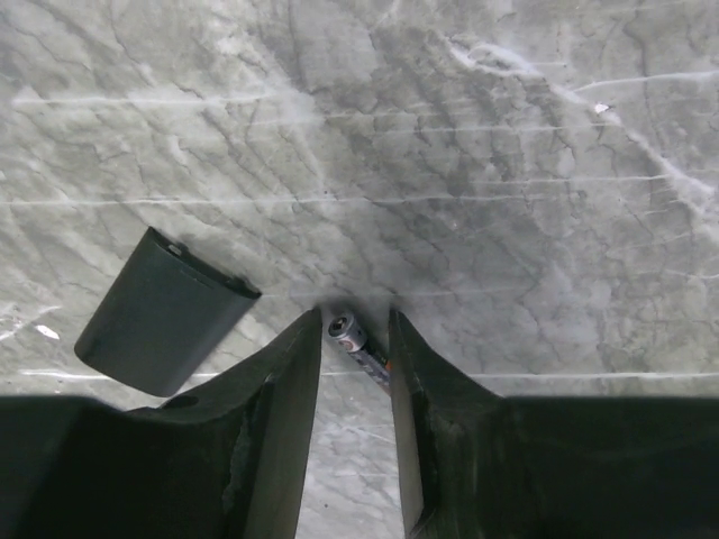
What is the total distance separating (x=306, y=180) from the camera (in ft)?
0.396

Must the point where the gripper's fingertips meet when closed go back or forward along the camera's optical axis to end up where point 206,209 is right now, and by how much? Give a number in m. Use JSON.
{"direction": "back", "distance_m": 0.022}

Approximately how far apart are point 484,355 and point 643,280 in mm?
56

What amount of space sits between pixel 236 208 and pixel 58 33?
2.22 inches

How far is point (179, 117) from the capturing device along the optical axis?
0.112m

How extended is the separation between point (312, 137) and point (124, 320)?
3.49 inches

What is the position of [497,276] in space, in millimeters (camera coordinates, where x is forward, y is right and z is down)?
(137, 40, 3)

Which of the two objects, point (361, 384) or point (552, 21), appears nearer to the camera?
point (552, 21)

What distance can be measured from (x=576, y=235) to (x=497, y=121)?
4.3 centimetres

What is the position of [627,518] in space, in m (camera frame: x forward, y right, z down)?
(0.028, 0.017, 0.016)

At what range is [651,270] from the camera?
133 millimetres

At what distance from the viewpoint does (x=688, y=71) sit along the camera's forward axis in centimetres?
10.0

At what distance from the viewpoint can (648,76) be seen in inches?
3.97

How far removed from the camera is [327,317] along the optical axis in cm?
15.1

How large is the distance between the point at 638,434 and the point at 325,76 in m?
0.097

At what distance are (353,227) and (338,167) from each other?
0.062 feet

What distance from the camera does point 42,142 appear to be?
11.8 centimetres

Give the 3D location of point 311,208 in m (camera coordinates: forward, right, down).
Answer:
(0.126, -0.016, -0.017)

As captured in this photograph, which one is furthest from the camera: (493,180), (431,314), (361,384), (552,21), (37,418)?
(361,384)

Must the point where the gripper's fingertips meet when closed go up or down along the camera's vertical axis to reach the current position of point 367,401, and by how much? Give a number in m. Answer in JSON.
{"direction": "down", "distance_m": 0.036}

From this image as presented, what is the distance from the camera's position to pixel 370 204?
124mm

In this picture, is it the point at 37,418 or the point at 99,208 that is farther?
the point at 99,208

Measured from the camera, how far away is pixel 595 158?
113 millimetres

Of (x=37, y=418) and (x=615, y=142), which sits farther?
(x=615, y=142)

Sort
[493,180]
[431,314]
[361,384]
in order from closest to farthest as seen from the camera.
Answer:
[493,180], [431,314], [361,384]

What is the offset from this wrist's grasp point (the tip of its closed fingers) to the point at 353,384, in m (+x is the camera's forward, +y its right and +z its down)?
(0.022, 0.000, 0.027)

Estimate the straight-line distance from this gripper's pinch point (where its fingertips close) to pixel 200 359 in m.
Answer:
0.058
